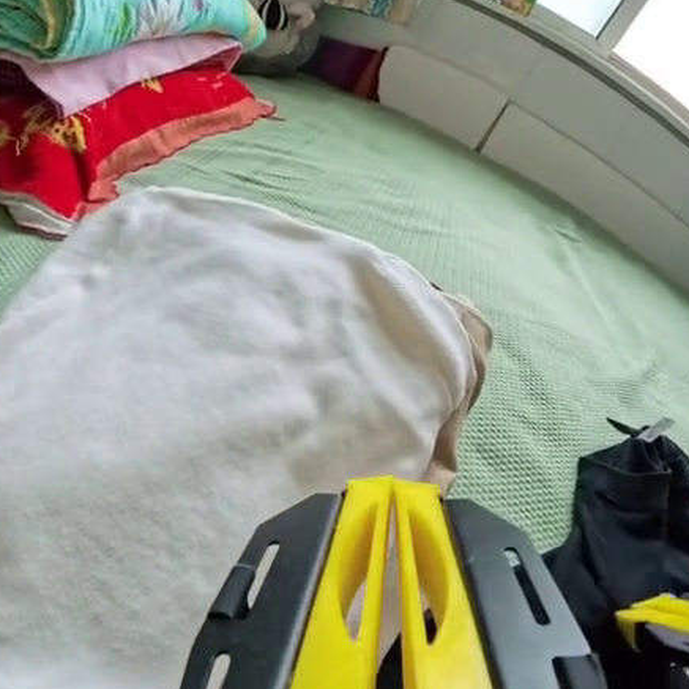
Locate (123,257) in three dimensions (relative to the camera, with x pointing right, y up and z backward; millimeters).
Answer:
(-121, 55, -241)

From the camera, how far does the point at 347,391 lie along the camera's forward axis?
0.733 ft

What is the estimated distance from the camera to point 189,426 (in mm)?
183

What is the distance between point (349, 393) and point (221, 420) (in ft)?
0.214

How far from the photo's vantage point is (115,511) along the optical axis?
0.503 feet

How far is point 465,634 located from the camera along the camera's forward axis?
6.5 cm

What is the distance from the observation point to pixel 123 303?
21.9cm

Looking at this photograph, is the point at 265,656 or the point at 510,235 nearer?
the point at 265,656

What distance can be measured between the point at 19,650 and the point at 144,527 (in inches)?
2.73

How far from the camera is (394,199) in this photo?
741 mm

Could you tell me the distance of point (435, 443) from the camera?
0.824 feet

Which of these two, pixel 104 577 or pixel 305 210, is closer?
pixel 104 577

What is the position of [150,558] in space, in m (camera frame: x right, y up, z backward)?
(-0.078, -0.077, -0.151)

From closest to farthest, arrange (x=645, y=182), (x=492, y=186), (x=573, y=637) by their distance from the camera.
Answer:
(x=573, y=637) < (x=492, y=186) < (x=645, y=182)

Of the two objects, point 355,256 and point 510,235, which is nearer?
point 355,256

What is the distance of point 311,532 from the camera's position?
0.093 metres

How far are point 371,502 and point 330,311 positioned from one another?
0.153 m

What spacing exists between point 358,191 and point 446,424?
1.788 feet

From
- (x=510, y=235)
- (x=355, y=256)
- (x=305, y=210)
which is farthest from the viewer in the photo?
(x=510, y=235)

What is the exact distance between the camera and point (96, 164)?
0.497 metres

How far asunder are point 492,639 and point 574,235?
122.3cm

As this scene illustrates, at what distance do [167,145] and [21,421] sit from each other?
0.584m

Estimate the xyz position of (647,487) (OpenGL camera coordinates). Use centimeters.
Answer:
(27.8, -11.3, -33.3)
